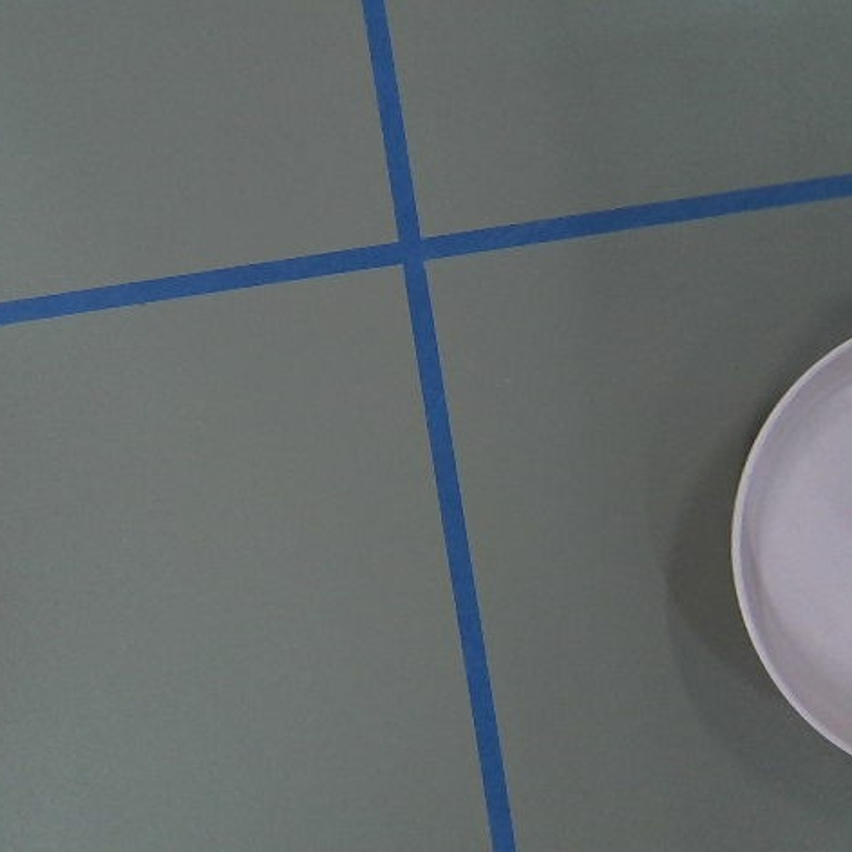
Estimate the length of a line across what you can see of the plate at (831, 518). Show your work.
True span: about 16.1 cm
Opposite edges: (831, 353), (831, 740)
Span in the image = 740 - 353 = 387 px
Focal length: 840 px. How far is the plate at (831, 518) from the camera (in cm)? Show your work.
Depth = focal length * true span / span in the image = 840 * 16.1 / 387 = 34.9 cm
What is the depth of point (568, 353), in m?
0.381
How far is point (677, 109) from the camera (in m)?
0.382
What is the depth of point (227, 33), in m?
0.384
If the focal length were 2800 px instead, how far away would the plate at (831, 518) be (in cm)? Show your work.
Depth = focal length * true span / span in the image = 2800 * 16.1 / 387 = 116.5 cm
